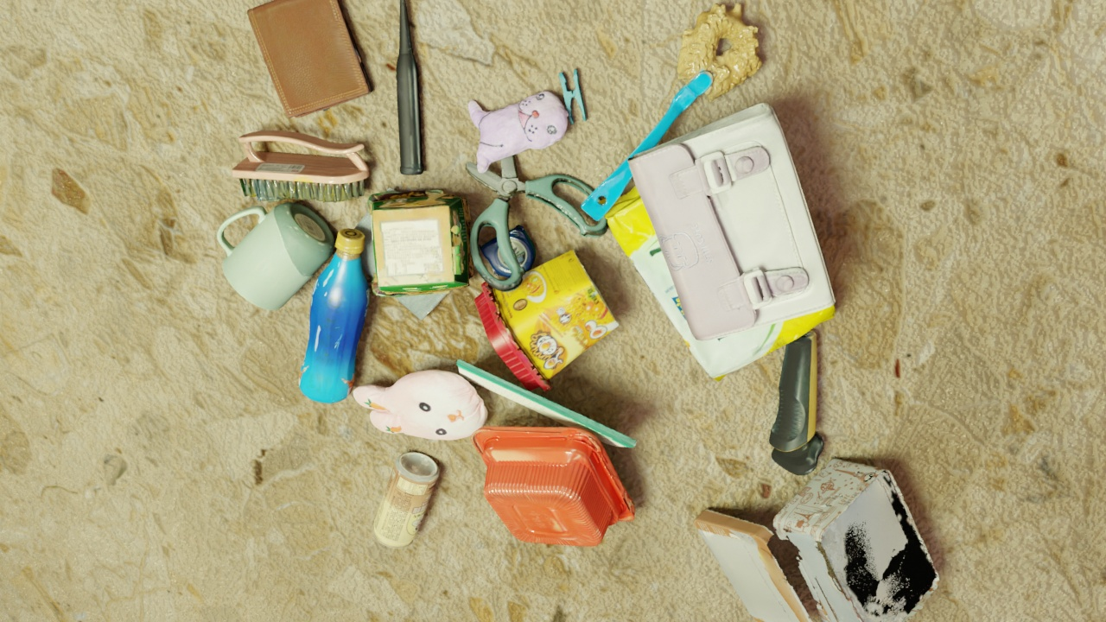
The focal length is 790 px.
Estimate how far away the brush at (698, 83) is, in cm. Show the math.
Edges: (581, 205), (755, 35)
Physical size across the view ~ 24.7 cm
Size in the image = sqrt((755 - 581)**2 + (205 - 35)**2) = 243 px
Depth = focal length * physical size / size in the image = 790 * 24.7 / 243 = 80.3 cm
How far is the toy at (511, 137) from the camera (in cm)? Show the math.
Edges: (479, 136), (569, 122)
Physical size across the view ~ 9.7 cm
Size in the image = sqrt((569 - 479)**2 + (136 - 122)**2) = 91 px
Depth = focal length * physical size / size in the image = 790 * 9.7 / 91 = 84.2 cm
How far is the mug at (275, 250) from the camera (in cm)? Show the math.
Edges: (310, 208), (233, 288)
Physical size across the view ~ 12.8 cm
Size in the image = sqrt((310 - 233)**2 + (288 - 208)**2) = 111 px
Depth = focal length * physical size / size in the image = 790 * 12.8 / 111 = 91.1 cm
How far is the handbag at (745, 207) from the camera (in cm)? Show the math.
Edges: (698, 129), (772, 322)
Physical size across the view ~ 19.9 cm
Size in the image = sqrt((772 - 698)**2 + (322 - 129)**2) = 207 px
Depth = focal length * physical size / size in the image = 790 * 19.9 / 207 = 75.9 cm
